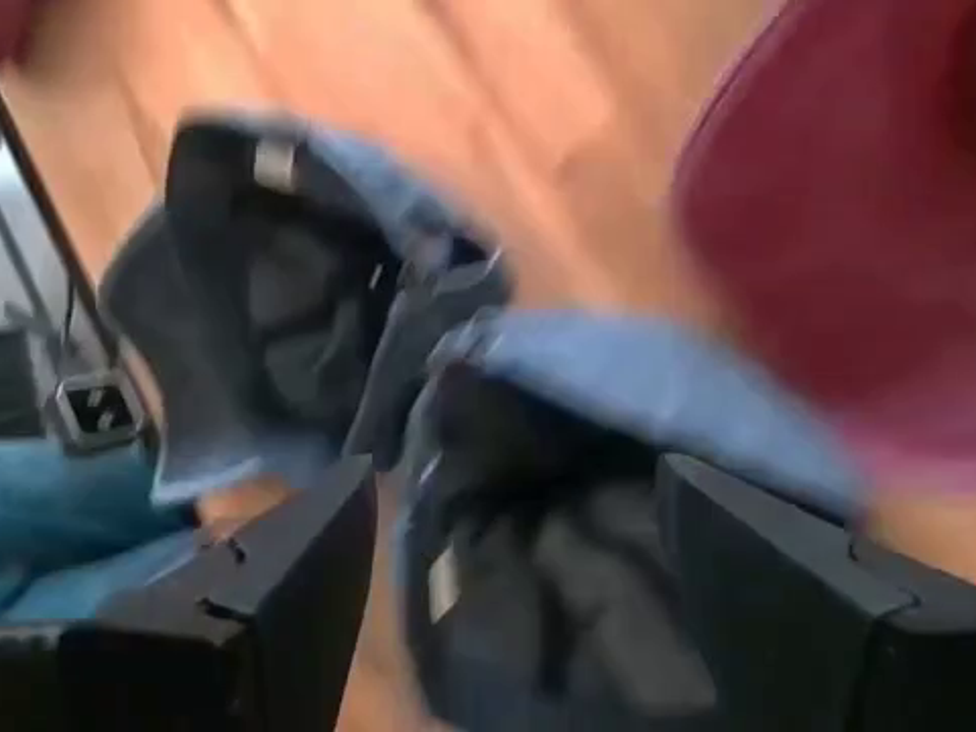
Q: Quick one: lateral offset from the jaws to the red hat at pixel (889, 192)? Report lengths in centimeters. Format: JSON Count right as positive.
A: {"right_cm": 13.0}
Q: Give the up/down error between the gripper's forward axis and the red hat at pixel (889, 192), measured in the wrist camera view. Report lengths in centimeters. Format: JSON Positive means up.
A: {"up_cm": 3.4}
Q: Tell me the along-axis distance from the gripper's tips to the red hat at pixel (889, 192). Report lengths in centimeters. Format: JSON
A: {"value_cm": 12.8}
